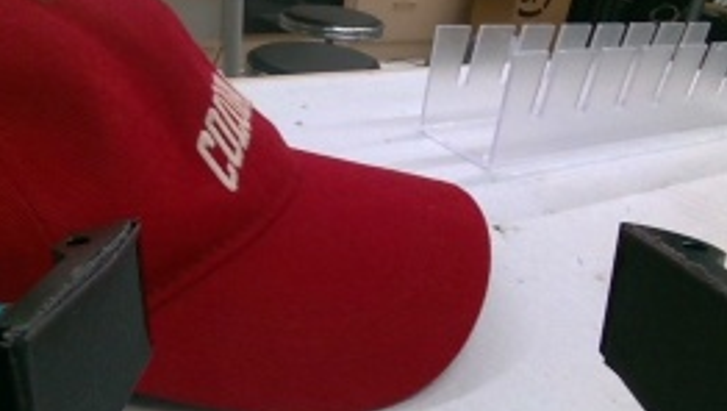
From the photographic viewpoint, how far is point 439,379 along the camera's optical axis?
19.7cm

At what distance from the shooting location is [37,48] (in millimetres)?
146

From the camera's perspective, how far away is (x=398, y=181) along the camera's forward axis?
0.239 meters

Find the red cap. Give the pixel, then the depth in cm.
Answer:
(6, 156), 13.7 cm

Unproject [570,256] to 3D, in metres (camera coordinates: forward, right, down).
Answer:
(0.279, 0.093, 0.023)

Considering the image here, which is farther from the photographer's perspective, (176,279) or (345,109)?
(345,109)

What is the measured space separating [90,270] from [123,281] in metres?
0.010

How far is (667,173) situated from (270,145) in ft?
0.935

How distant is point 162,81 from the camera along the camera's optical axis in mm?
175

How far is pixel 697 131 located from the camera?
46.8 cm

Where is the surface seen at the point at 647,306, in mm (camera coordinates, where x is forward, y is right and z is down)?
(92, 42, 15)

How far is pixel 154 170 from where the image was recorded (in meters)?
0.161

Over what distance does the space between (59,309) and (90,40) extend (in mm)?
115

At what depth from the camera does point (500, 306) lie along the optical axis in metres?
0.238

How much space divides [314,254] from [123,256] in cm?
10.8

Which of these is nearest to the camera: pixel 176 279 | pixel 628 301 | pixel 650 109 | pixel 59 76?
pixel 628 301

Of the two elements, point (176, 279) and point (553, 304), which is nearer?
point (176, 279)

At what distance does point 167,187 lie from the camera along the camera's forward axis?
0.536 ft
